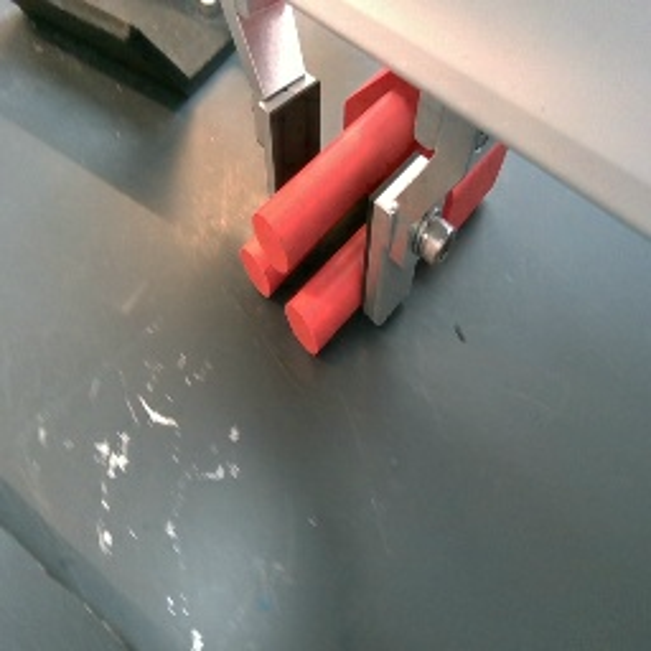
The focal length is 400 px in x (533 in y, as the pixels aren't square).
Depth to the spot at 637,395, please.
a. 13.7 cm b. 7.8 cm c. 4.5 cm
a
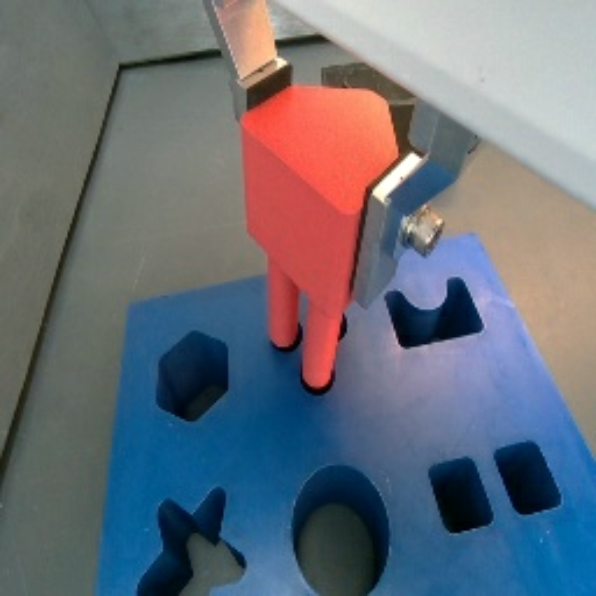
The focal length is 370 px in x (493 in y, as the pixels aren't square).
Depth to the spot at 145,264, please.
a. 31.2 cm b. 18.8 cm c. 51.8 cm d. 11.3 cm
a
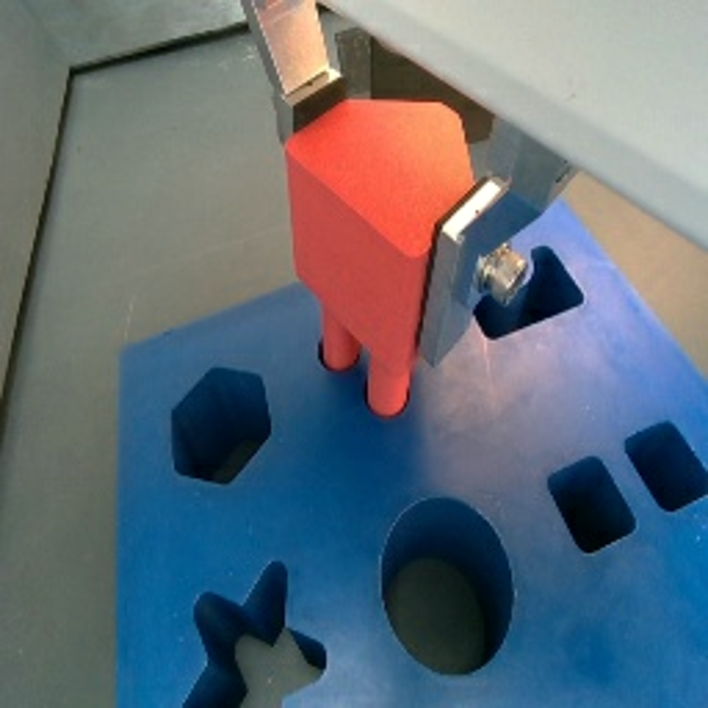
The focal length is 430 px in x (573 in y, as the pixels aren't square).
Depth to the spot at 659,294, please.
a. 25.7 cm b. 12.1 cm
a
